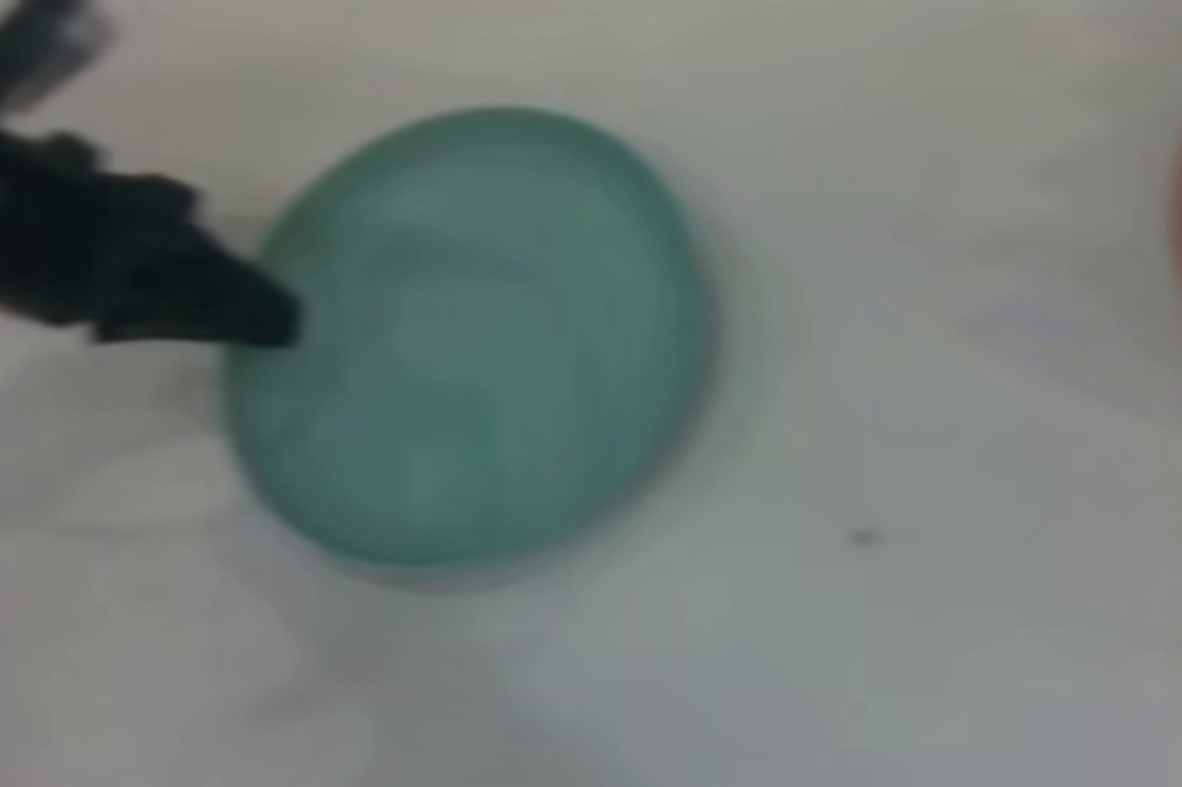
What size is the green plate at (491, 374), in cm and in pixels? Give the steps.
Actual span ≈ 19.4 cm
Edge pixels: (228, 420), (698, 263)
Span in the image = sqrt((698 - 228)^2 + (420 - 263)^2) = 496 px
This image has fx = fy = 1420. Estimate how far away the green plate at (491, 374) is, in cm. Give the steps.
Depth = focal length * actual span / span in the image = 1420 * 19.4 / 496 = 55.5 cm
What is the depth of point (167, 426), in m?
0.613
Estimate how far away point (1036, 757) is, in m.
0.445
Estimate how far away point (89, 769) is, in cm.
54.5
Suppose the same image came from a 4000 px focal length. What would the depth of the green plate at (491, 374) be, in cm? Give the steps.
Depth = focal length * actual span / span in the image = 4000 * 19.4 / 496 = 156.5 cm
